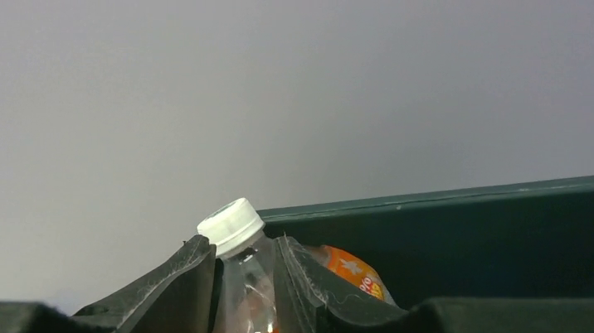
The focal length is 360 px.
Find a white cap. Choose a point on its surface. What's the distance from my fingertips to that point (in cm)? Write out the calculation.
Where the fingertips would meet: pixel (242, 242), depth ≈ 14.9 cm
White cap: pixel (231, 225), depth ≈ 13.0 cm
Ahead = object depth - fingertip depth = 13.0 - 14.9 = -1.9 cm
Right of the fingertips ≈ -0.4 cm
Down from the fingertips ≈ -0.8 cm
Distance = √(ahead² + right² + down²) = √((-1.9)² + (-0.4)² + (-0.8)²) = 2.1 cm
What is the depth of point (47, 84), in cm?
26.0
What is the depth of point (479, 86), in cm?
24.6
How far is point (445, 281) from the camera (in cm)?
23.3
